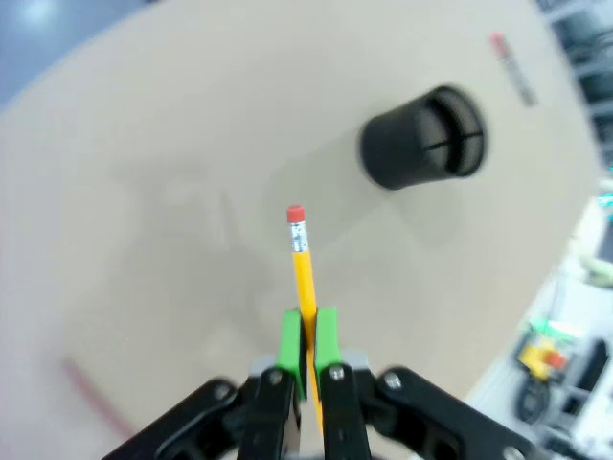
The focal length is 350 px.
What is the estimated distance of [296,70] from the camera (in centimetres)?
31.5

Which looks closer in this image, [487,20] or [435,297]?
[435,297]

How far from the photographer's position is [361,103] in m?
0.342

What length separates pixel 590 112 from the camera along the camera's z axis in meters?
1.607

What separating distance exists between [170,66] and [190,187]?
0.377 feet

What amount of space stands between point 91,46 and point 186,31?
0.093m

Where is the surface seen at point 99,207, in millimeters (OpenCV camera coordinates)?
(-178, -25, 258)

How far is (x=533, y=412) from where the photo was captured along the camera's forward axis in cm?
65.2

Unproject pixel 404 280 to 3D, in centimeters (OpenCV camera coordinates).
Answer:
(10.4, 4.7, 36.9)

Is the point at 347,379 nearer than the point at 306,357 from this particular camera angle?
Yes

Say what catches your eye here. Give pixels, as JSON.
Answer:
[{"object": "dark cup", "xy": [424, 140]}]

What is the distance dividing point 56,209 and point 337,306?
279 millimetres

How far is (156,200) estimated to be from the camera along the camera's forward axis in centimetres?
27.6

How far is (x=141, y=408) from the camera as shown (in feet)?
0.886

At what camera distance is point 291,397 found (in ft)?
0.318

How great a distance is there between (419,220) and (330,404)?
312 mm

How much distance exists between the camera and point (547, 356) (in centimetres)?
59.1

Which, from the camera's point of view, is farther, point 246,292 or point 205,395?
point 246,292
